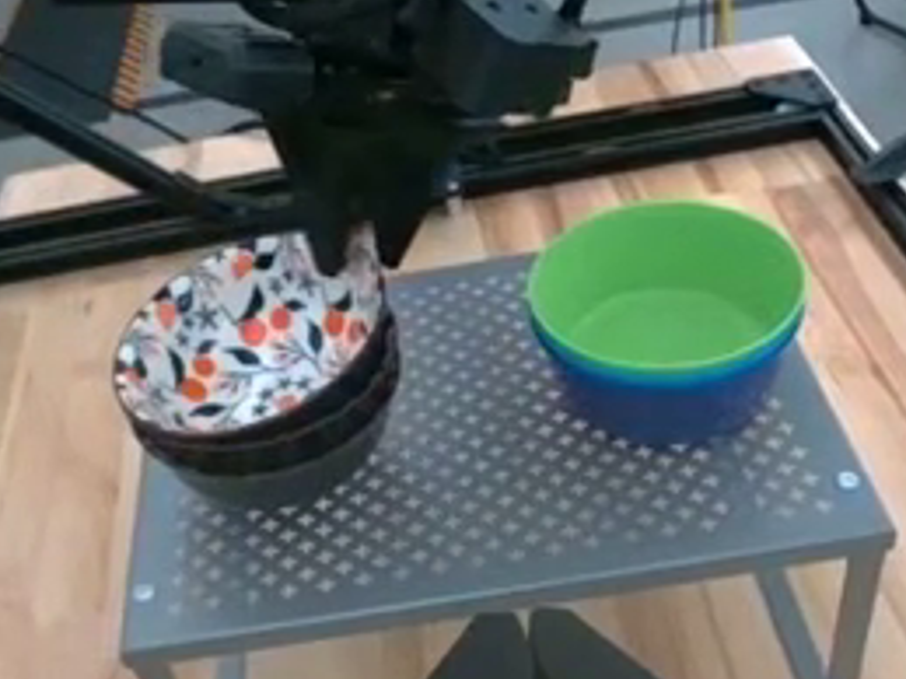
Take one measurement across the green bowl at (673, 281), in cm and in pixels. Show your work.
True span: about 11.8 cm
Edge pixels: (529, 288), (806, 288)
Span in the image = 806 - 529 = 277 px
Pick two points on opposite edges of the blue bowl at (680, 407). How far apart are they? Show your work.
True span: about 8.8 cm
Edge pixels: (563, 387), (772, 382)
Span in the image = sqrt((772 - 563)^2 + (387 - 382)^2) = 209 px
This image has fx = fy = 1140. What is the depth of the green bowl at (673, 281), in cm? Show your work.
Depth = focal length * true span / span in the image = 1140 * 11.8 / 277 = 48.6 cm
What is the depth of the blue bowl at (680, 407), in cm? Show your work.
Depth = focal length * true span / span in the image = 1140 * 8.8 / 209 = 48.0 cm
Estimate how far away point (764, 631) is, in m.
0.610
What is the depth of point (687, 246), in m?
0.524
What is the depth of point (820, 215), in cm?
86.6
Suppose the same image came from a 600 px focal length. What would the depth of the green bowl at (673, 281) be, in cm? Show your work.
Depth = focal length * true span / span in the image = 600 * 11.8 / 277 = 25.6 cm
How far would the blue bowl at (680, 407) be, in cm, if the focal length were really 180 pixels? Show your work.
Depth = focal length * true span / span in the image = 180 * 8.8 / 209 = 7.6 cm
